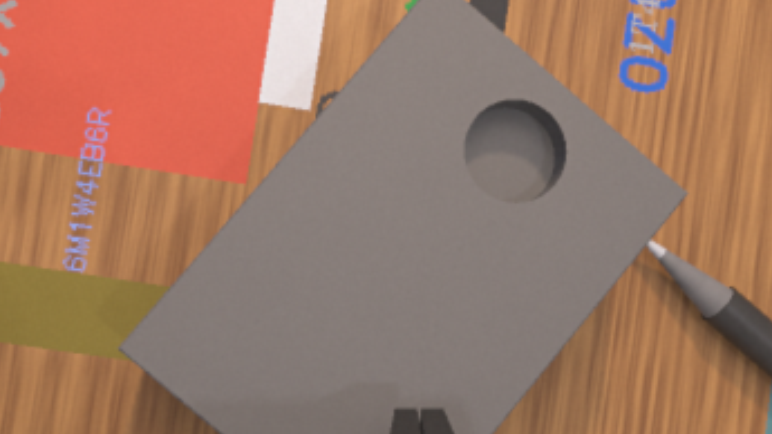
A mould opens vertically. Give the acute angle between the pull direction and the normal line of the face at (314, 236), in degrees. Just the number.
0

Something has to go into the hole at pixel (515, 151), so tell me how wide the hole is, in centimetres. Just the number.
2.3

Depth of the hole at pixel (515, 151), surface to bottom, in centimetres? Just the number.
0.9

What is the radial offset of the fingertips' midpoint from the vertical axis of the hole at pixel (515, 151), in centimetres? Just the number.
6.3

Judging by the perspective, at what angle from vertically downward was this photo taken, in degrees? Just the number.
8

